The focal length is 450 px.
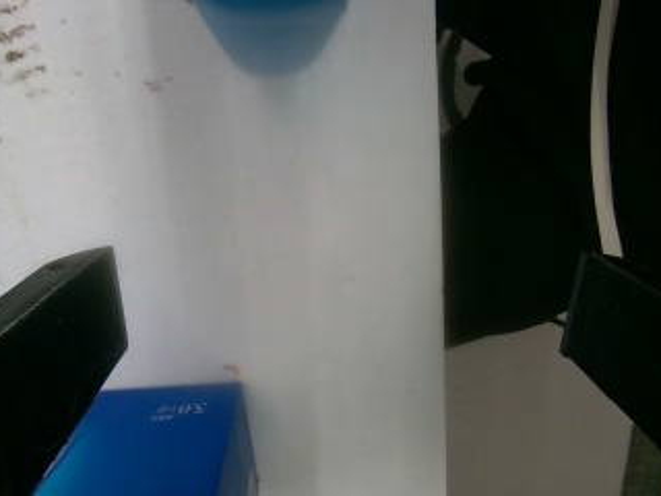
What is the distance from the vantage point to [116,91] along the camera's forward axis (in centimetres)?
25.1

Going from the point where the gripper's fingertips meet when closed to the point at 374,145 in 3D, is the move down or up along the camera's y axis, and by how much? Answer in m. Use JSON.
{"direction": "up", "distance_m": 0.068}

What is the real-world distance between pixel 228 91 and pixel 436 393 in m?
0.241

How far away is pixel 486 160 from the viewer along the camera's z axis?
0.403 m

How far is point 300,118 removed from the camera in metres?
0.262

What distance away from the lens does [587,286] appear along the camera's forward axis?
9.0 cm

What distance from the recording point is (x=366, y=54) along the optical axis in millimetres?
254

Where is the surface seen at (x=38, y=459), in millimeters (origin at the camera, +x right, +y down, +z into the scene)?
(-45, 32, 65)

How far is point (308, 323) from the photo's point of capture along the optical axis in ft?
0.980

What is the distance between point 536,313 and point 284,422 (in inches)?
9.69

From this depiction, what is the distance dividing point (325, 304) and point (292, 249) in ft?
0.143

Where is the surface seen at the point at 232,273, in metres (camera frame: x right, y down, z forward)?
(-0.064, 0.017, 0.286)

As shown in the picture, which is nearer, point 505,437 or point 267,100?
point 267,100

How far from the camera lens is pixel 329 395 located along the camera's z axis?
0.315 metres

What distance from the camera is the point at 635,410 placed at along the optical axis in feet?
0.265

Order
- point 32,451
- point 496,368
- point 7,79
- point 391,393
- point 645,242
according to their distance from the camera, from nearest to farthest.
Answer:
point 32,451
point 7,79
point 391,393
point 645,242
point 496,368

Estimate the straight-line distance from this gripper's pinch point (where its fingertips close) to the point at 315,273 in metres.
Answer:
0.176

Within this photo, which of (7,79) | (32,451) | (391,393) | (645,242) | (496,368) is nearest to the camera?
(32,451)

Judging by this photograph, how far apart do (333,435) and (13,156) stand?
0.280 meters

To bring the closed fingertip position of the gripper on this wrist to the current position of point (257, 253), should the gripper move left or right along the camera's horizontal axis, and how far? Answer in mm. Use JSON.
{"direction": "left", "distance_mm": 48}

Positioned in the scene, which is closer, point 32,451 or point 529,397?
point 32,451

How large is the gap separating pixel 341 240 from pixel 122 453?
177 mm

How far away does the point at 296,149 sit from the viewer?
0.267 metres

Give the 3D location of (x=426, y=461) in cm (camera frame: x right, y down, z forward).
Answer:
(7.0, 15.7, 33.4)

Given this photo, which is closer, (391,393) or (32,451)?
(32,451)

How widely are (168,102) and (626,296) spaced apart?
0.803 ft

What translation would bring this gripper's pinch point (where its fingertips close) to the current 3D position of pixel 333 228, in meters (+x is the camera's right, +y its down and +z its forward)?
(0.000, -0.020, 0.167)
